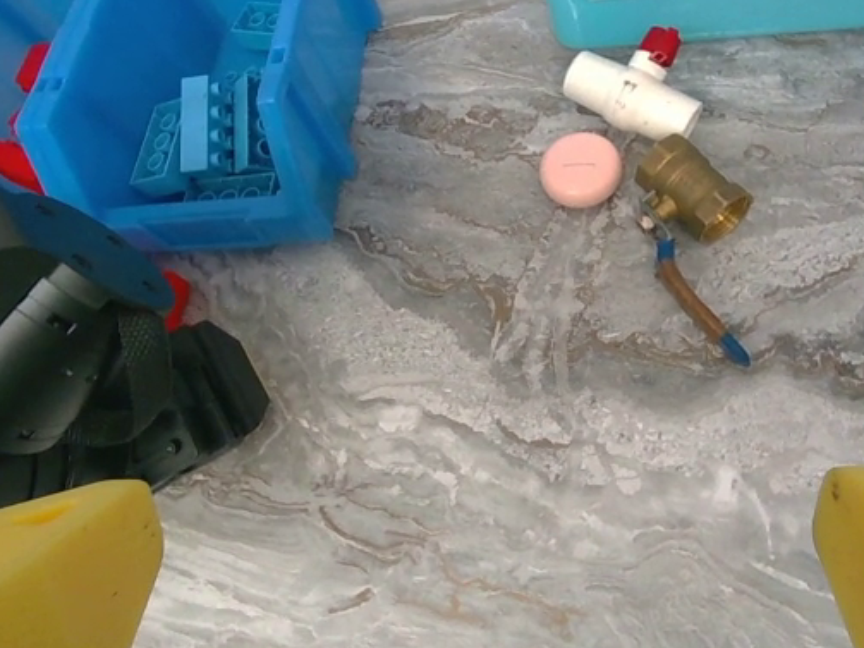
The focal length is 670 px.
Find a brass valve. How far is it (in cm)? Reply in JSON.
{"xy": [689, 191], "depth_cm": 36.0}
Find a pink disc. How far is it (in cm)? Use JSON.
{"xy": [583, 164], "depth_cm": 39.8}
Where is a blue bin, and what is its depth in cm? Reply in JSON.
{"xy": [139, 14], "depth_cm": 45.3}
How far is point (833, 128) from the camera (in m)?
0.397
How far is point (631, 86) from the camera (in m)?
0.395
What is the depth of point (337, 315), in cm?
40.8
